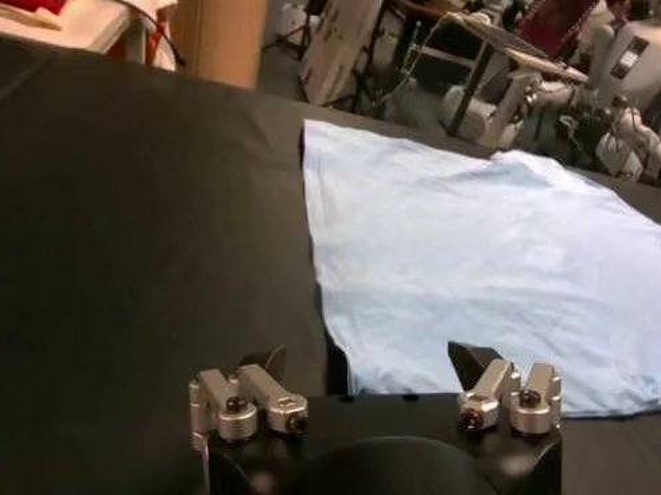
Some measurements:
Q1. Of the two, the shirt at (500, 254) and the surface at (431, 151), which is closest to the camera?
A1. the shirt at (500, 254)

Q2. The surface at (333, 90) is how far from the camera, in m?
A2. about 2.571 m

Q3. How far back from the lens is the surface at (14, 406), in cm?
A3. about 23.5 cm

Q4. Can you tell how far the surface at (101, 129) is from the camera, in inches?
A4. about 17.8 in

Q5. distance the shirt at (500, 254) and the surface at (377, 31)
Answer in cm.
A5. about 206.7 cm

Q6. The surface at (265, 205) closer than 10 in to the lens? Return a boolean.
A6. false

